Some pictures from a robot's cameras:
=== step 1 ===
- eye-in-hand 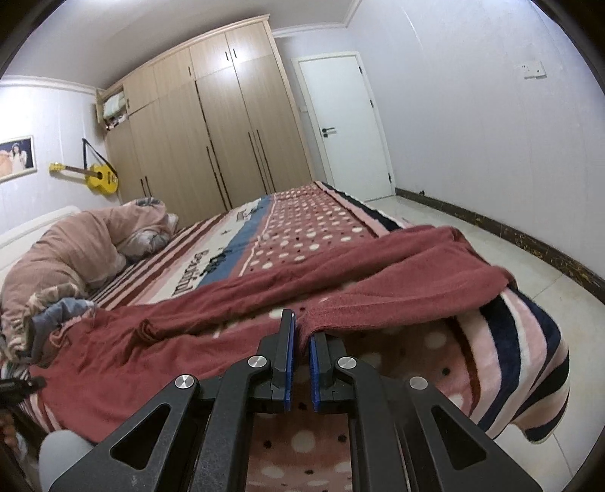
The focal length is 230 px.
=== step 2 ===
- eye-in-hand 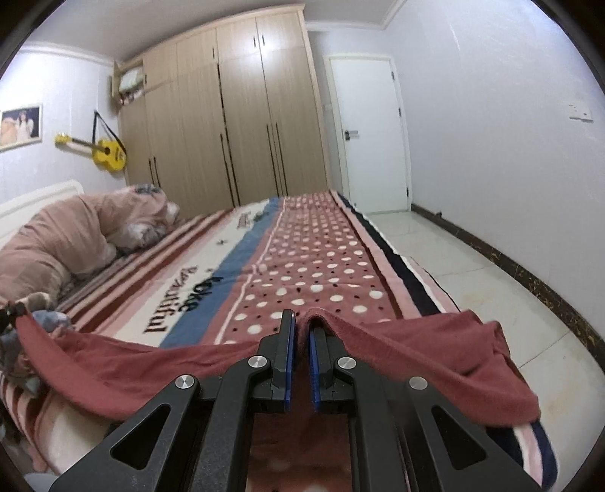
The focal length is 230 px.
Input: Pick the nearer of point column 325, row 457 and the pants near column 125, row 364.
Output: point column 325, row 457
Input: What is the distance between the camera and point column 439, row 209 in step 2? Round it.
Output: approximately 2.0 m
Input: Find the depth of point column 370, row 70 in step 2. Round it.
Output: approximately 2.0 m
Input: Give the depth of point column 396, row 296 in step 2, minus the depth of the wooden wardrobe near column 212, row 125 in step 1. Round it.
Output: -1.6 m
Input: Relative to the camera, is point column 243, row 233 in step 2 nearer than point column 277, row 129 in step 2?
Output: yes
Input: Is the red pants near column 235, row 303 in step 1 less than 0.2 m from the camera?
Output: no
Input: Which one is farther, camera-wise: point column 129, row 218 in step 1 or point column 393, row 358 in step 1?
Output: point column 129, row 218 in step 1
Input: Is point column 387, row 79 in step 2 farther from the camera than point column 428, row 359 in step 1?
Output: yes
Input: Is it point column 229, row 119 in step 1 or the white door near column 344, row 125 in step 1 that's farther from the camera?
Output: the white door near column 344, row 125 in step 1
